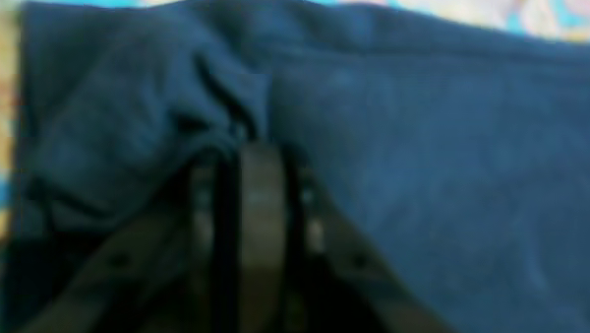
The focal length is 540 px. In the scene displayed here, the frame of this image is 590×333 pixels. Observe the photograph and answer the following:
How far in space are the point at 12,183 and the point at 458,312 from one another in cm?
11.2

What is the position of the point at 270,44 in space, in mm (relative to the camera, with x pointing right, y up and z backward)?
(-6, 28, -127)

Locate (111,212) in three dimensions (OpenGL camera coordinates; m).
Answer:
(-0.040, -0.010, -0.113)

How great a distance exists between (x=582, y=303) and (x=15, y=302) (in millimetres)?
144

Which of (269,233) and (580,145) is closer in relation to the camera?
(269,233)

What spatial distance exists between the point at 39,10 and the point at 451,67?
99 mm

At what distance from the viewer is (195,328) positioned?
0.09 meters

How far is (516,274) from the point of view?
141mm

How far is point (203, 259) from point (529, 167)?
9.2 centimetres

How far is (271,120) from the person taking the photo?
125 mm

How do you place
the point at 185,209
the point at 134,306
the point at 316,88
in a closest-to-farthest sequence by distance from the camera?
the point at 134,306
the point at 185,209
the point at 316,88

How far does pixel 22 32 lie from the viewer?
0.12 metres

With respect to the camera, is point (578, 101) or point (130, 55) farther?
point (578, 101)

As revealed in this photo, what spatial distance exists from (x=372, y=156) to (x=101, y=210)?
0.06m

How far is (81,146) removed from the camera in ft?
0.37

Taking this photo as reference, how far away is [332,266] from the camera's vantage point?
0.08 metres

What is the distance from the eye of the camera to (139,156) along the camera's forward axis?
114mm

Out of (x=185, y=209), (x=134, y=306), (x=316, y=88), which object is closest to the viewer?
(x=134, y=306)

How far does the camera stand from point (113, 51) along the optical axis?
0.384ft

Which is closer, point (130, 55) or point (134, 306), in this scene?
point (134, 306)

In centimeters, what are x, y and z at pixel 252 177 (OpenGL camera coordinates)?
(-0.8, -0.2, -10.3)

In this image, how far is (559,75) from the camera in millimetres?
148

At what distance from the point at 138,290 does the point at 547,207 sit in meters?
0.11
